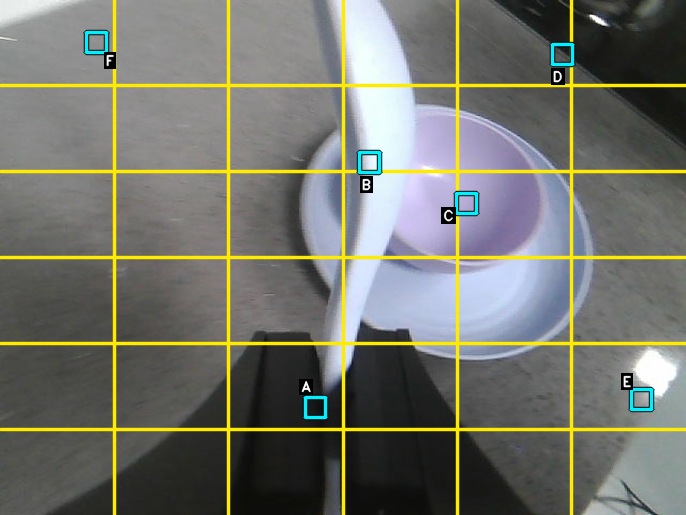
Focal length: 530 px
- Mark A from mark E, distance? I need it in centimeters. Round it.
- roughly 38 cm
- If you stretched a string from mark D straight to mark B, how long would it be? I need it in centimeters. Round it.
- roughly 58 cm
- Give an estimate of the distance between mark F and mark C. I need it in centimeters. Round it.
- roughly 36 cm
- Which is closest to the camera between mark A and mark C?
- mark A
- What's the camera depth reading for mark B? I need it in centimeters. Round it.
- roughly 10 cm
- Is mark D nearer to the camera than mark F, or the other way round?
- mark F
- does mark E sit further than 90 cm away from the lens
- nope
